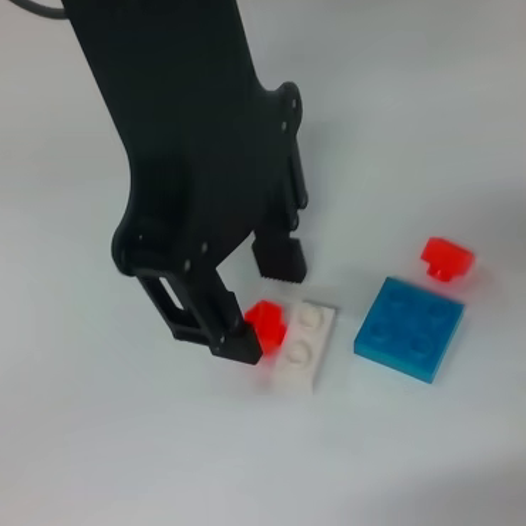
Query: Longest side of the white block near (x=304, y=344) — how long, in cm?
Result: That's around 3.3 centimeters.
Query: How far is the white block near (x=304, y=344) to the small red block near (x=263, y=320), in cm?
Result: roughly 1.8 centimeters
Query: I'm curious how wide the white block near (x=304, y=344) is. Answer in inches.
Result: I'd estimate 0.6 inches.
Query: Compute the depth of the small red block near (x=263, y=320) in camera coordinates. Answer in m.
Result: Depth: 0.325 meters.
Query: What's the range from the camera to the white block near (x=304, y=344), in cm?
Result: Its depth is about 32.4 centimeters.
